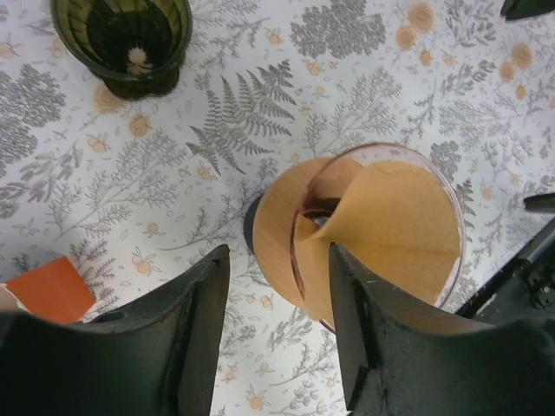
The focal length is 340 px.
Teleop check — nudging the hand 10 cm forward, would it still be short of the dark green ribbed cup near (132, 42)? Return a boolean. true
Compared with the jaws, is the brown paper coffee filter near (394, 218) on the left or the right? I'd say right.
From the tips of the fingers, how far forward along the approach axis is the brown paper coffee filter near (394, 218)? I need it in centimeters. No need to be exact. Looks like 6 cm.
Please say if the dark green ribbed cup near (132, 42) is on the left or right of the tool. Left.
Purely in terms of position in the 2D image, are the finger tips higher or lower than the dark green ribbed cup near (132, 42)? The finger tips are lower in the 2D image.
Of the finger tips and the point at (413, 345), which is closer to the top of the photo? The finger tips are nearer the top of the photo than the point at (413, 345).
